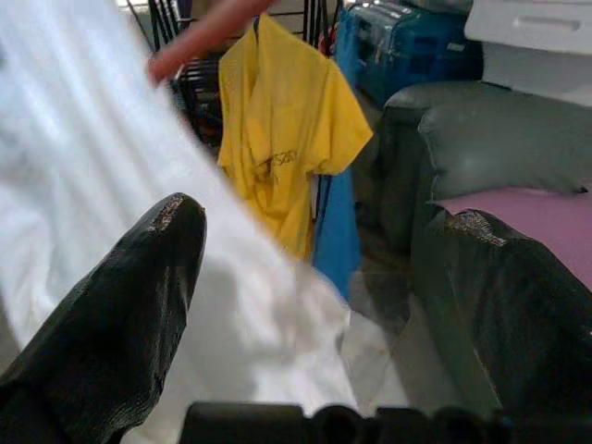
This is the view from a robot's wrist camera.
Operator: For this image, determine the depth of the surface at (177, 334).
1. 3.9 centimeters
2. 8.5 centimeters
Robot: 2
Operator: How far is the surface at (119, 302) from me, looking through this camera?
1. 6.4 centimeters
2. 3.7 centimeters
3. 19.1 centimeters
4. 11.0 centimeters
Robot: 1
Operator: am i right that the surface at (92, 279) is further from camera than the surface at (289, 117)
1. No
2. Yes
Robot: 1
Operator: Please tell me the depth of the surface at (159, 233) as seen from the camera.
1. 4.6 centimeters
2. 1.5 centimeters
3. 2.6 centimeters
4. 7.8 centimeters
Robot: 4
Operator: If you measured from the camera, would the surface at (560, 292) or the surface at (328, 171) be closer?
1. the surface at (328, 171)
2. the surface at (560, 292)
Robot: 2
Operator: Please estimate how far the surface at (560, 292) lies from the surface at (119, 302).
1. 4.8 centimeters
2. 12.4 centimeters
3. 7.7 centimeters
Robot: 3
